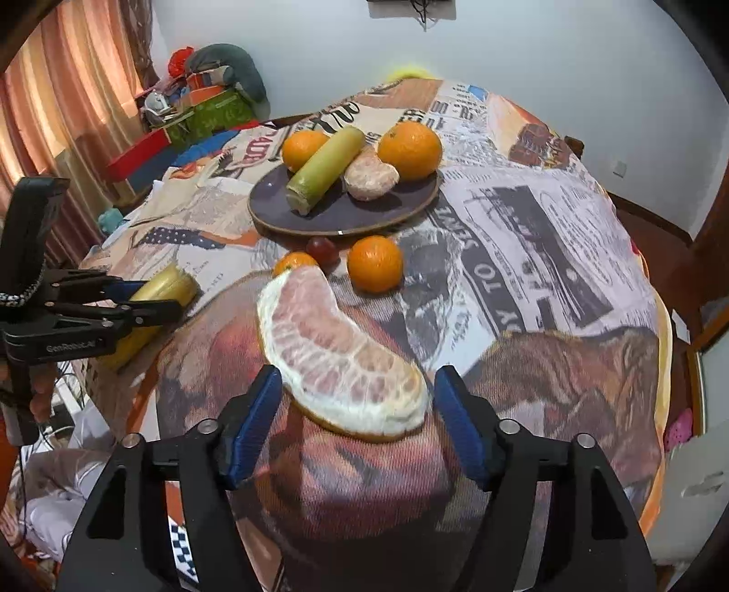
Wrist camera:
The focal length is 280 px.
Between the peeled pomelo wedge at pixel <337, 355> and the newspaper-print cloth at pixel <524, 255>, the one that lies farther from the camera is the newspaper-print cloth.
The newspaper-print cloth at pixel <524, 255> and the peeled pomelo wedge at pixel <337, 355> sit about 17 centimeters from each other.
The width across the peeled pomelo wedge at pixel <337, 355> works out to 5 centimeters.
